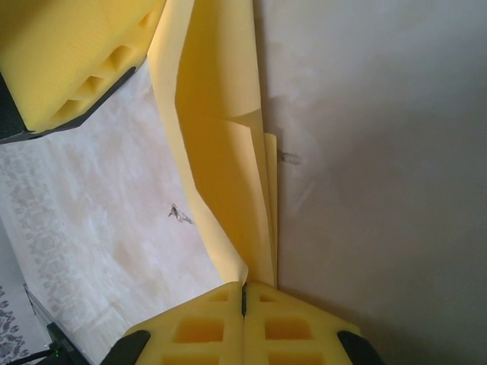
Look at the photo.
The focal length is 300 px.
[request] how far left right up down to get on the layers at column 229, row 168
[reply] Left by 0.4 cm, up by 4.2 cm
